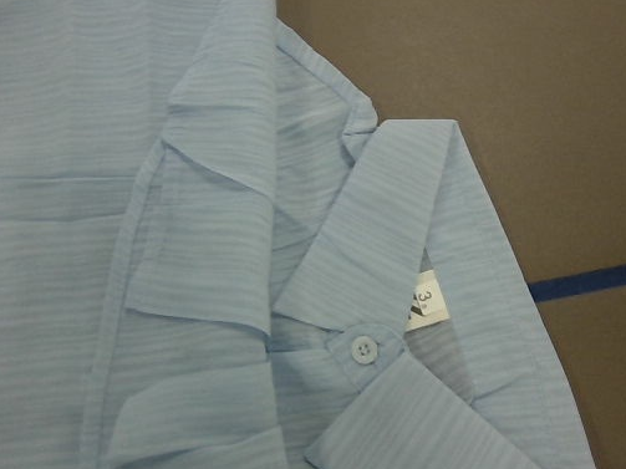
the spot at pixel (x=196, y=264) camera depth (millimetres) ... 285
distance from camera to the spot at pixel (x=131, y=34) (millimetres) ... 351
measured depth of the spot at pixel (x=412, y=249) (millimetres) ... 281
